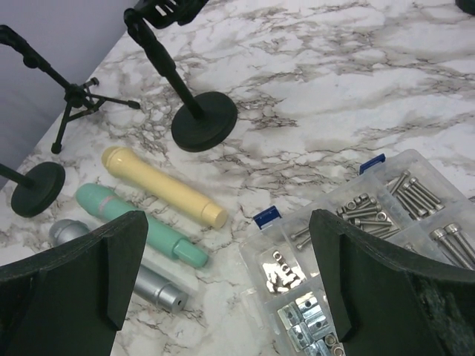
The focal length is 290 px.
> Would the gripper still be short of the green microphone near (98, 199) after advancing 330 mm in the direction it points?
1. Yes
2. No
2. No
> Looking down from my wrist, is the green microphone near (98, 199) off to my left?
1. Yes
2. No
1. Yes
